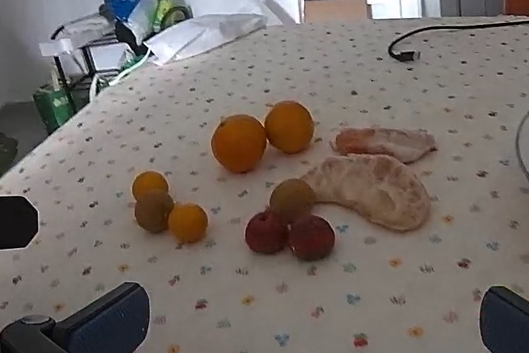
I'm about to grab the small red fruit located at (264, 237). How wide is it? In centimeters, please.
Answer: It measures about 2.4cm.
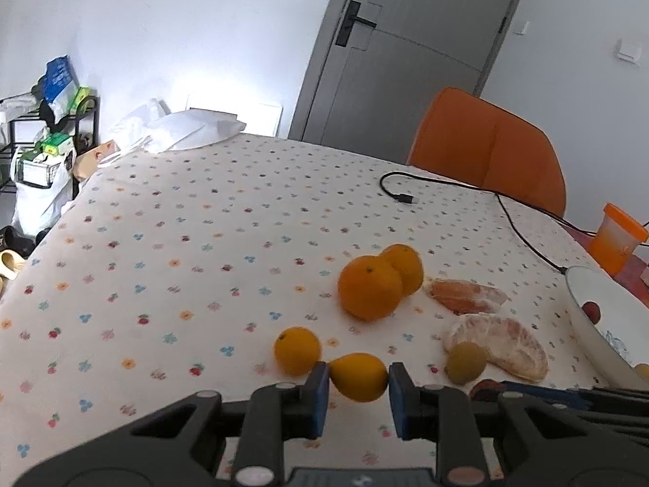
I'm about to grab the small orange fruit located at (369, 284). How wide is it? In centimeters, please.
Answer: It measures about 4.0cm.
